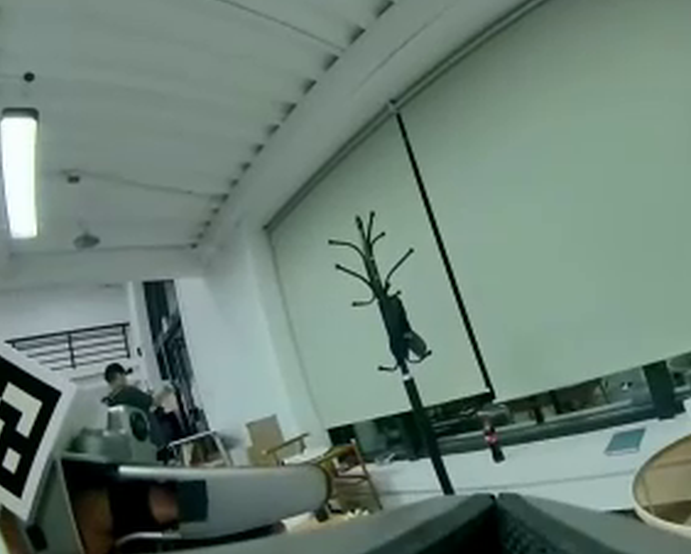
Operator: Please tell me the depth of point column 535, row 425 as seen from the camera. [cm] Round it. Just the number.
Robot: 184
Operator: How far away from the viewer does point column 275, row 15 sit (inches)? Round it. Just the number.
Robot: 78
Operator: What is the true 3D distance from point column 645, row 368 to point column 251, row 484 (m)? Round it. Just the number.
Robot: 1.69
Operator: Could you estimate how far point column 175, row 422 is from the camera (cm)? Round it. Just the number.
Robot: 497
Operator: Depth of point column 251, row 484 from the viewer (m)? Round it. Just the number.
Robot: 0.18
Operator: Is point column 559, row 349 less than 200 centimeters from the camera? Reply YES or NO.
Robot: YES.
